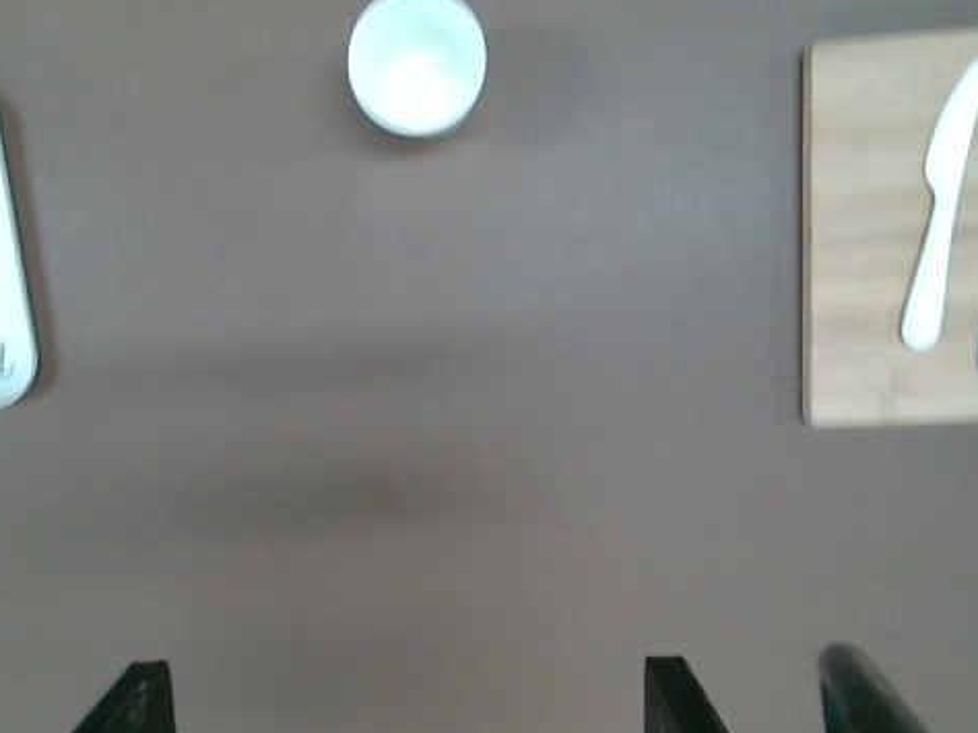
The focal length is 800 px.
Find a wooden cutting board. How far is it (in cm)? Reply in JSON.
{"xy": [875, 91], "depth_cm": 48.5}
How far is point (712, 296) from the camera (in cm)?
52.3
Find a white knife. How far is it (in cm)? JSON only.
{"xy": [948, 147], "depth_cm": 48.5}
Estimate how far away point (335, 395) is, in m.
0.55
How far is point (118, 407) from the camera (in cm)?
56.4
